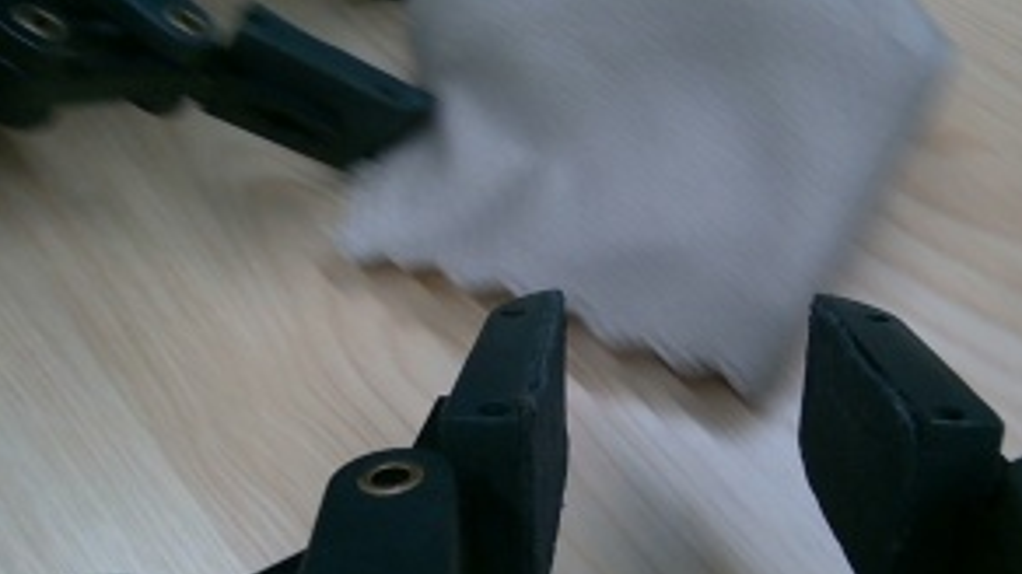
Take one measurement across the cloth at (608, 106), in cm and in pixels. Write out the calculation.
Actual span ≈ 9.8 cm
Endpoints: (415, 39), (872, 198)
Span in the image = √((872 − 415)² + (198 − 39)²) = 484 px
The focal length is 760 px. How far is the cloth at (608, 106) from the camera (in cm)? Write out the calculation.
Depth = focal length × actual span ÷ span in the image = 760 × 9.8 ÷ 484 = 15.4 cm
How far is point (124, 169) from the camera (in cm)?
17.1
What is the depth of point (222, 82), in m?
0.139
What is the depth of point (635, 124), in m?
0.146
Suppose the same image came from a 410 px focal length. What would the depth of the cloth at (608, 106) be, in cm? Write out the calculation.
Depth = focal length × actual span ÷ span in the image = 410 × 9.8 ÷ 484 = 8.3 cm
